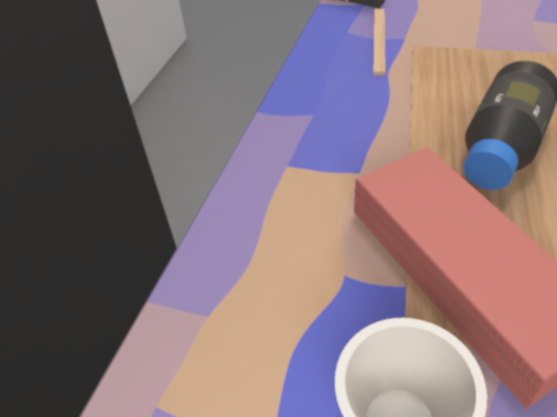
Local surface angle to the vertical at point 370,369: 15 deg
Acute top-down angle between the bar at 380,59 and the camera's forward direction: 11 deg
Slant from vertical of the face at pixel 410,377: 17 deg
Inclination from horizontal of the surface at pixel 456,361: 79 deg
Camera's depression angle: 48 deg
